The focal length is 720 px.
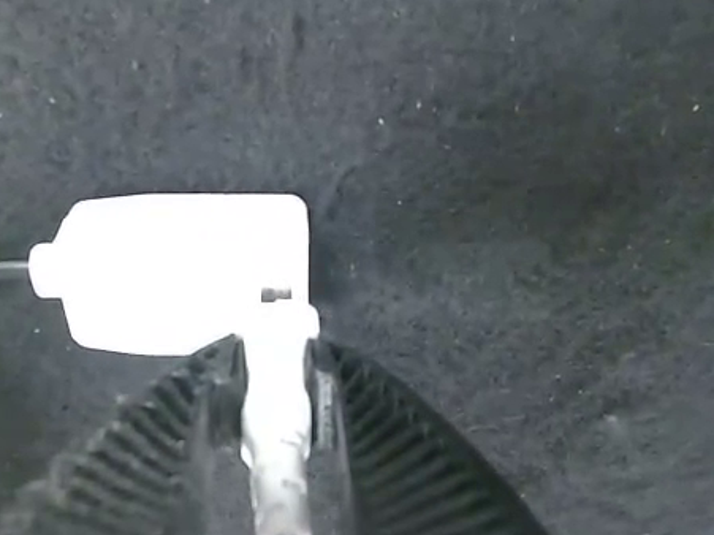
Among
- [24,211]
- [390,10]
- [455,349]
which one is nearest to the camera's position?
[390,10]

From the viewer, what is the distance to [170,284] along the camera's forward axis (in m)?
0.141

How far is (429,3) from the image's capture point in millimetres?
123

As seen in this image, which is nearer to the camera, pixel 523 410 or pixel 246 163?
pixel 246 163

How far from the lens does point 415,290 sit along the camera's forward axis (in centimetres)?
15.9

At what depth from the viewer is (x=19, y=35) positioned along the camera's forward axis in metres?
0.124

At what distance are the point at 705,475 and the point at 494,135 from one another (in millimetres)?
118

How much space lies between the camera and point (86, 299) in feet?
0.467

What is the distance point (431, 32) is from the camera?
12.6 cm

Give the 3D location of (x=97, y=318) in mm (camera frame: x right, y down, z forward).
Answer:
(-53, 11, 145)

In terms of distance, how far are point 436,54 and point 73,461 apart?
0.291 feet

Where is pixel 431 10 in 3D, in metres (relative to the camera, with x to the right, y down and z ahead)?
(0.013, -0.044, 0.124)

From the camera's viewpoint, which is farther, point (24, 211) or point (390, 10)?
point (24, 211)

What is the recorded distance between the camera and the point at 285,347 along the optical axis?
128 millimetres

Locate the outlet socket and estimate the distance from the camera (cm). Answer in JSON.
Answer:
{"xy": [184, 274], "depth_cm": 14.0}

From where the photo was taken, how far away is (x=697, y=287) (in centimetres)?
16.0

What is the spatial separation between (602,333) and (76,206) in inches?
4.65

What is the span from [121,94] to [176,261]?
33 mm
